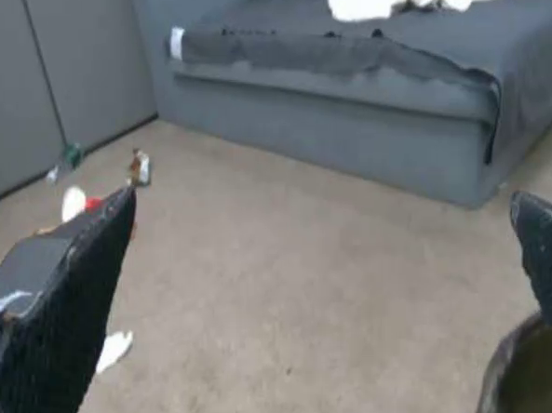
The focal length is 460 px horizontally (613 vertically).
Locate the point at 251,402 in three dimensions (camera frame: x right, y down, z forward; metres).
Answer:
(-0.040, 0.243, 0.752)

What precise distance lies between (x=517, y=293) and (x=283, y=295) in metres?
0.43

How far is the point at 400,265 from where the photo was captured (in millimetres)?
942

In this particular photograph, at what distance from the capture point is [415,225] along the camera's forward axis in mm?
1031

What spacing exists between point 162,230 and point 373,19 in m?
0.70

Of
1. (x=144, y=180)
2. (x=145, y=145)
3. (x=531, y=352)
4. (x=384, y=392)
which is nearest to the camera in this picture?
(x=531, y=352)

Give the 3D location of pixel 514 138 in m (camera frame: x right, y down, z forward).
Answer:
(0.526, -0.113, 1.008)

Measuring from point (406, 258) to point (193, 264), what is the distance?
48.6cm

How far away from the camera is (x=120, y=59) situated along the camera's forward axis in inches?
72.39

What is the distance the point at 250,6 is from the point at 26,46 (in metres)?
0.82

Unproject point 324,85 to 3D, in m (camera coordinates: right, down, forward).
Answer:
(0.125, -0.235, 1.182)

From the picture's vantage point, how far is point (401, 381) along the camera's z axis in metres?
0.73

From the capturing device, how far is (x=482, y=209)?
3.380 ft

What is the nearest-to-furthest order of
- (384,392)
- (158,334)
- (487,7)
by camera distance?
(384,392)
(158,334)
(487,7)

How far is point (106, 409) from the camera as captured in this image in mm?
794

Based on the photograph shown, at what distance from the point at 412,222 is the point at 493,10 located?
426 mm

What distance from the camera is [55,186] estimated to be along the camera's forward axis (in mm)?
1642

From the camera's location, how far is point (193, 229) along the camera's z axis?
120.8 centimetres

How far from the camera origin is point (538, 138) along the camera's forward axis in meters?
1.21

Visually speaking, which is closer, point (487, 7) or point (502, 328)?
point (502, 328)

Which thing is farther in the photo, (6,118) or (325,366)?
(6,118)

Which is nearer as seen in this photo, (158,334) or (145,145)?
(158,334)

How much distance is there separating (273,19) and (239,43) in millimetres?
121
